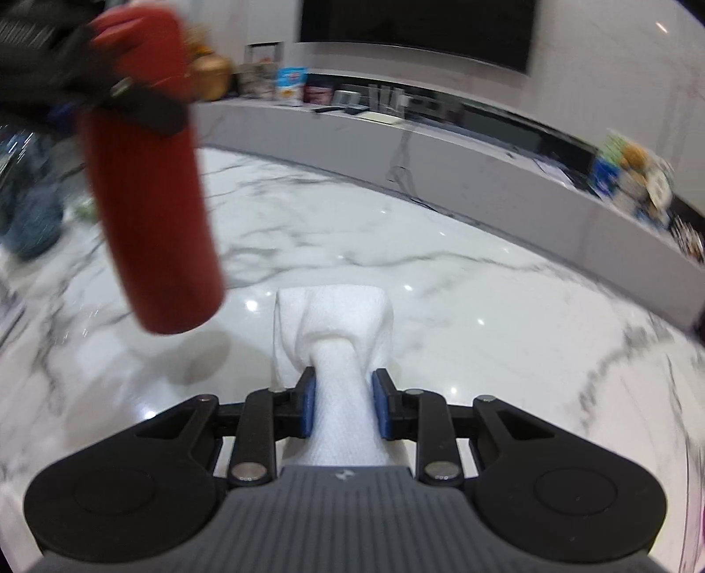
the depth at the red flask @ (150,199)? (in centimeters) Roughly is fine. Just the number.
12
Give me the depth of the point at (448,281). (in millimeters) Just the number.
293
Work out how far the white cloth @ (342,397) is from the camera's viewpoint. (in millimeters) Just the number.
115
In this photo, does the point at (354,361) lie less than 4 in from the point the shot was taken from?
No
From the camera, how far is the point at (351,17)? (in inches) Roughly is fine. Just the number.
45
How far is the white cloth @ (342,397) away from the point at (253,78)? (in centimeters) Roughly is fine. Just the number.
211
